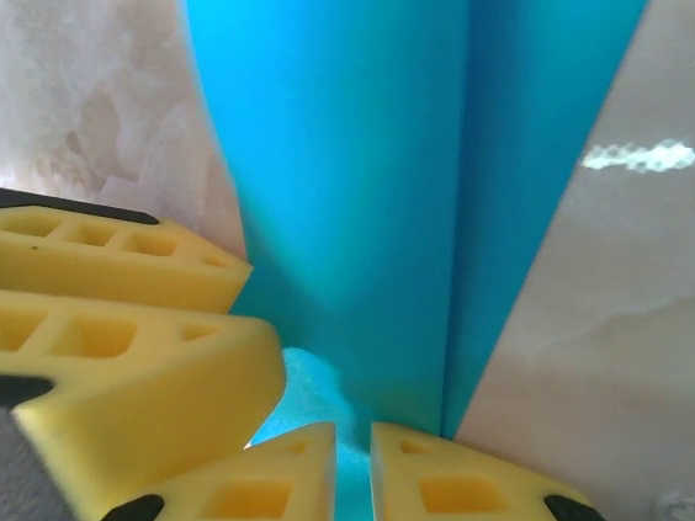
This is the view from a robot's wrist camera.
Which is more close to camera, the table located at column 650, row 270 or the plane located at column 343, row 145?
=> The table is nearer the lens.
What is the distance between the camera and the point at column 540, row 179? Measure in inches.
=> Around 2.5 inches.
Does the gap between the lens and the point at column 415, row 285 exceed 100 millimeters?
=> No.
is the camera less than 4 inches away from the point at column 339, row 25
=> Yes.
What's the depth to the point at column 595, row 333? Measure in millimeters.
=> Roughly 62 millimeters.
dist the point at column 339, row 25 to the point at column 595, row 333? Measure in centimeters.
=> Looks like 5.9 centimeters.
